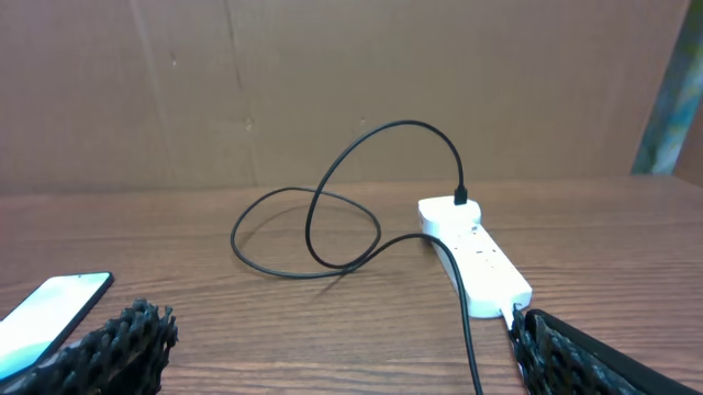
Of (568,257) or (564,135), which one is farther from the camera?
(564,135)

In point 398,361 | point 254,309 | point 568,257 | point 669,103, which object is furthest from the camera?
point 669,103

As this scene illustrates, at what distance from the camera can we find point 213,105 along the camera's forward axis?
0.583 metres

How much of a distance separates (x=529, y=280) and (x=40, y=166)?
812 mm

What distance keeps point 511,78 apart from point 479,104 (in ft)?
0.196

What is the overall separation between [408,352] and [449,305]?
0.072 meters

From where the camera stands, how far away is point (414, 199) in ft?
1.848

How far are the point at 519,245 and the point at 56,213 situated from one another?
0.705 metres

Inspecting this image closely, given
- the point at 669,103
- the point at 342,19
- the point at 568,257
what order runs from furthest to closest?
the point at 669,103 > the point at 342,19 > the point at 568,257

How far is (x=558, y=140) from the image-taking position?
59.3 centimetres

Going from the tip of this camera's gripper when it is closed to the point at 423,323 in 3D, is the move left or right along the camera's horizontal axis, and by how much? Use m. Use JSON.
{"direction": "right", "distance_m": 0.070}

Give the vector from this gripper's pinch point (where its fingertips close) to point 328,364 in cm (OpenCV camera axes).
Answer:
(-1.6, 10.6, 20.1)

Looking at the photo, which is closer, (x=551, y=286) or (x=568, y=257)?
(x=551, y=286)

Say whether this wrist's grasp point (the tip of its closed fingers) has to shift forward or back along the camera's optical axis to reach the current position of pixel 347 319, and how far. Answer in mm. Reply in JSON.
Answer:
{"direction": "forward", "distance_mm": 244}

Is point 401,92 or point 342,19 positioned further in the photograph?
point 401,92

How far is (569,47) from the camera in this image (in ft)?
1.741

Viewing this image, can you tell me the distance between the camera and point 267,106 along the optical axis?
0.582 metres

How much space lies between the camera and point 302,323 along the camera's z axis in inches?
13.35

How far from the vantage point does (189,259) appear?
17.46 inches

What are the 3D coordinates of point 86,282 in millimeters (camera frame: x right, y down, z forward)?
(-294, 97, 396)

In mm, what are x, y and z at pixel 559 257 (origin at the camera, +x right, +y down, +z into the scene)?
(244, 71, 410)

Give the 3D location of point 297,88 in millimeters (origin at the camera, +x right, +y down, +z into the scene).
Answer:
(-82, -172, 567)

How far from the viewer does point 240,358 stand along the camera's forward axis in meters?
0.306

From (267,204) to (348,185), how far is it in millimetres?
142

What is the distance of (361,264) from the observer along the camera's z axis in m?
0.415

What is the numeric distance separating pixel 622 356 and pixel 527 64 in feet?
1.877

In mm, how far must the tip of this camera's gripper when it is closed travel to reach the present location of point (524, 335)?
47
